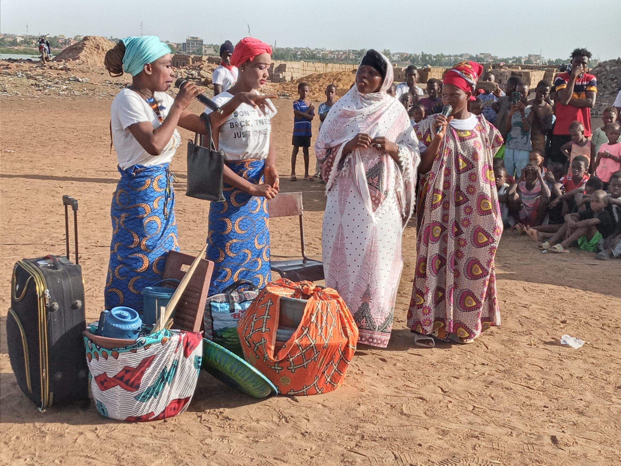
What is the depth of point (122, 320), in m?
3.443
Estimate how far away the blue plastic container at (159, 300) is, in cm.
377.5
